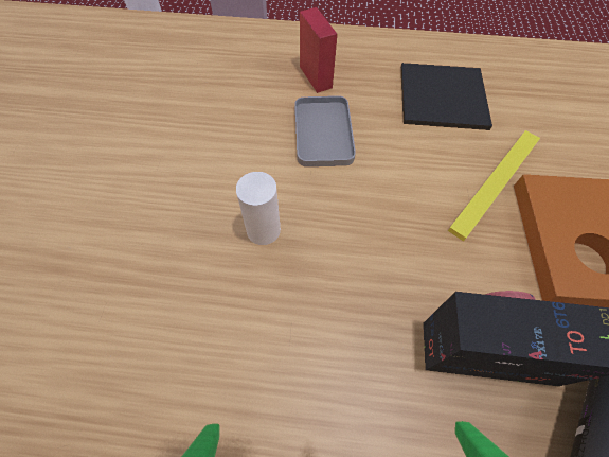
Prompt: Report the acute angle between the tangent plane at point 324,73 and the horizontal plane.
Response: Around 90 deg.

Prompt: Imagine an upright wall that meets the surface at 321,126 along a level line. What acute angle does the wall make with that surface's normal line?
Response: Around 0 deg.

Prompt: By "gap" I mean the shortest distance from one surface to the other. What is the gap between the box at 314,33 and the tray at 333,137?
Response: Around 17mm.

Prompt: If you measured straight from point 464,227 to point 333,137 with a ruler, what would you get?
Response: Around 175mm.

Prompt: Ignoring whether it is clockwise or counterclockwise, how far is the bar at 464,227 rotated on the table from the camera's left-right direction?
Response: Around 49 deg.

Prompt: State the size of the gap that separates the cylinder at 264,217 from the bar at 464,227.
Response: Around 169mm.

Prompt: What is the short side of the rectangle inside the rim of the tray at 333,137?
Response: Around 62mm.

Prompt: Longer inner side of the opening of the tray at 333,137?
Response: Around 96mm.

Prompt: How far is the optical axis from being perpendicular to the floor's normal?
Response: Around 62 deg.

